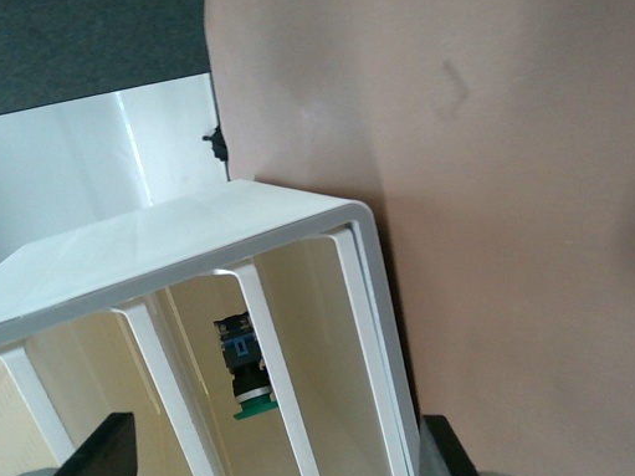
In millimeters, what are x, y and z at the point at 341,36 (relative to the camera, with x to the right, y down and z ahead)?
(14, -122, 298)

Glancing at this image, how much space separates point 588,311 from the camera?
0.177m

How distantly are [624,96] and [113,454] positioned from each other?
0.180 m

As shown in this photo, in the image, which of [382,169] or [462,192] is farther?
[382,169]

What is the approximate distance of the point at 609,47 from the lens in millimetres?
144

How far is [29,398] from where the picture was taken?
0.837 feet

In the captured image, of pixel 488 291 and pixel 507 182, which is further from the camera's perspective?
pixel 488 291

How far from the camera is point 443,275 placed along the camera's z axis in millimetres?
265

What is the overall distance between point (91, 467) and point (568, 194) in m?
0.172

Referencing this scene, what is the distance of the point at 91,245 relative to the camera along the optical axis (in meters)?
0.411

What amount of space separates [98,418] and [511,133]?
318 millimetres

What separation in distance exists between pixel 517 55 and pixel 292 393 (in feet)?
0.759

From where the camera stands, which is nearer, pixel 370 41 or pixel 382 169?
pixel 370 41

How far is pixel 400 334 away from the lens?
1.122 feet

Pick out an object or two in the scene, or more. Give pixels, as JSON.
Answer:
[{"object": "button", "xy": [246, 372]}]

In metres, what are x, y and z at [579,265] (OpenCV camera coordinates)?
(0.095, 0.010, 0.175)

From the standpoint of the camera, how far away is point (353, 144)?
1.063 feet

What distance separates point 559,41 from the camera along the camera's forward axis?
0.159 metres
